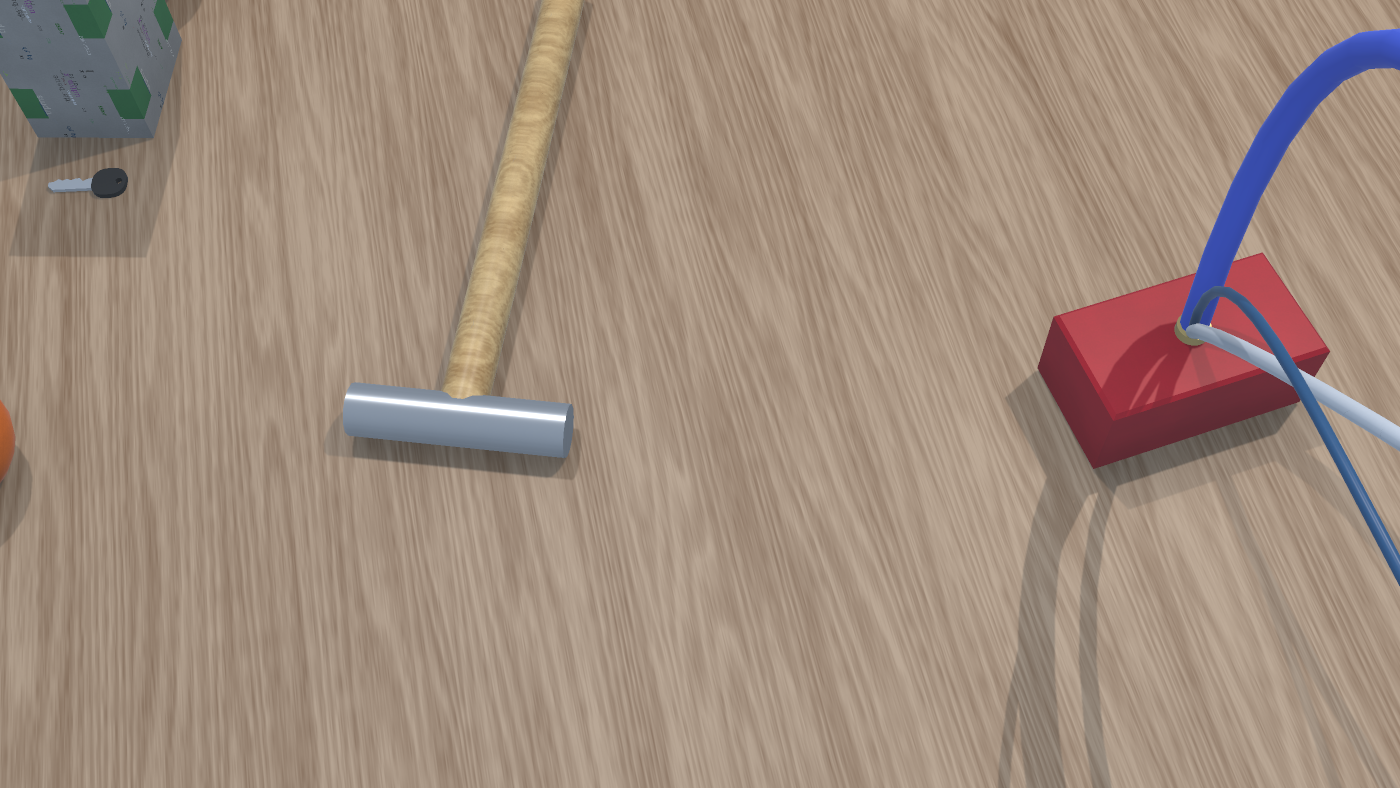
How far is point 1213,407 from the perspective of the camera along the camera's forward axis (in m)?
0.72

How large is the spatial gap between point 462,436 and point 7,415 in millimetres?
220

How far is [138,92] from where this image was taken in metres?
0.84

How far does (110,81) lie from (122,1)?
0.04 metres

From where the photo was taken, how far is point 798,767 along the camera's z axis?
662mm

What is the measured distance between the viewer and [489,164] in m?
0.85

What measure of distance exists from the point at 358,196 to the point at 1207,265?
452 mm

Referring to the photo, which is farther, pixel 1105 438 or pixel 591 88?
pixel 591 88

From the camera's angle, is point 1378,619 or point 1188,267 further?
point 1188,267

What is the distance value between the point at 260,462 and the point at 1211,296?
457 mm

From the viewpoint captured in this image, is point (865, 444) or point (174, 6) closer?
point (865, 444)

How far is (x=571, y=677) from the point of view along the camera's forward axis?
0.69m

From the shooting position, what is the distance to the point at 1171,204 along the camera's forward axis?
0.82 m

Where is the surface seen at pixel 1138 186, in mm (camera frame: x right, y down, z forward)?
(243, -115, 830)

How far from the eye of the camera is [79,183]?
843mm

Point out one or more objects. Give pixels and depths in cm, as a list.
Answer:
- key [96,184]: 84.2 cm

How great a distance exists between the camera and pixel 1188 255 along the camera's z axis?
0.80 meters

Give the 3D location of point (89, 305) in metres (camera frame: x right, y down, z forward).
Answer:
(-0.327, -0.047, 0.802)
